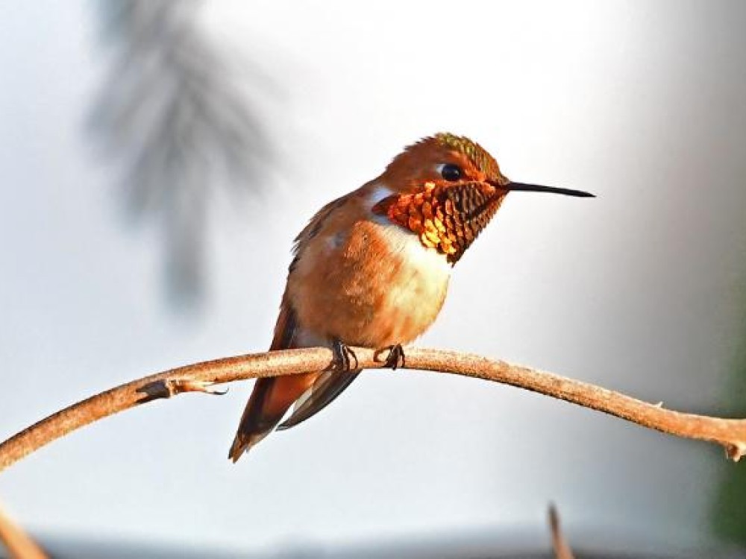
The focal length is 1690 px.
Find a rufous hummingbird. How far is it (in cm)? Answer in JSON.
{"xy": [378, 270], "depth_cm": 28.9}
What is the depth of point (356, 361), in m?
0.273
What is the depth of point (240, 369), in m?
0.211
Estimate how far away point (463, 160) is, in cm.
26.1
